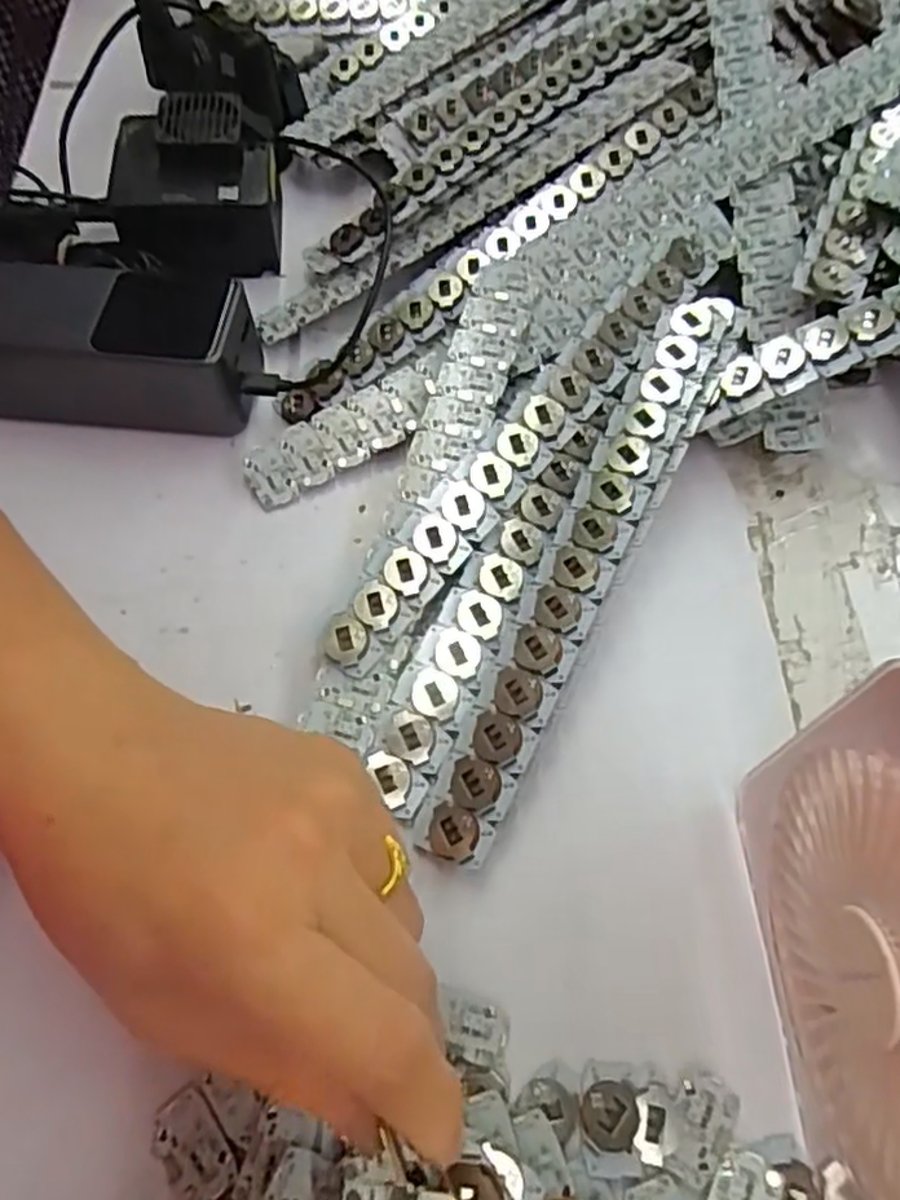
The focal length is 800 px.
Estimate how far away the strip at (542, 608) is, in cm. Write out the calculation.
Opposite edges: (707, 295), (429, 855)
Actual size ≈ 24.5 cm
Size in the image = √((707 − 429)² + (855 − 295)²) = 625 px
Distance from the camera = focal length × actual size / size in the image = 800 × 24.5 / 625 = 31.4 cm
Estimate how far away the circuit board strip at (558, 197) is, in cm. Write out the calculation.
Opposite edges: (279, 407), (709, 76)
Actual size ≈ 26.0 cm
Size in the image = √((709 − 279)² + (407 − 76)²) = 543 px
Distance from the camera = focal length × actual size / size in the image = 800 × 26.0 / 543 = 38.3 cm
